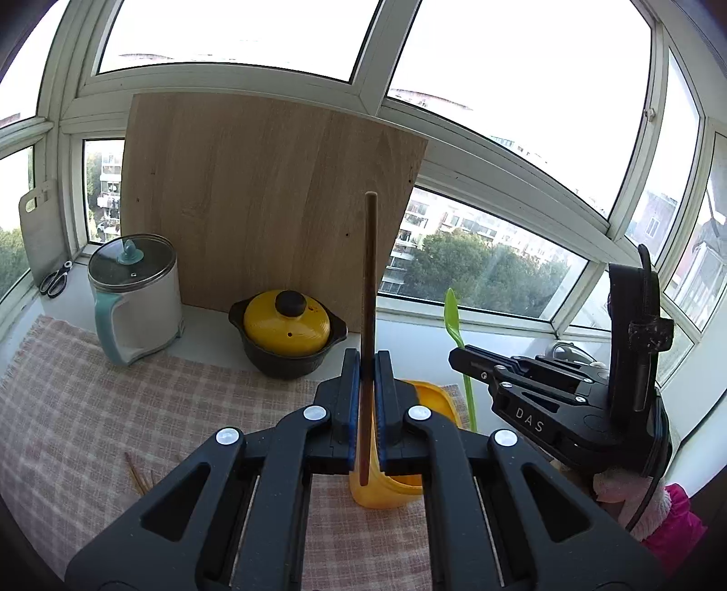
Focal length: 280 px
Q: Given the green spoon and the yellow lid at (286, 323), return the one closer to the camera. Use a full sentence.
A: Comparing the green spoon and the yellow lid at (286, 323), the smaller distance from the camera belongs to the green spoon.
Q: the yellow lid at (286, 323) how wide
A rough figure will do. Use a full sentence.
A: The yellow lid at (286, 323) measures 14 centimeters across.
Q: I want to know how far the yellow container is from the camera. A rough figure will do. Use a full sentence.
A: From where the picture was taken, the yellow container is about 23 centimeters away.
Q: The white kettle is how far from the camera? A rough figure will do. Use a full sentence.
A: The scene depth at the white kettle is 31 centimeters.
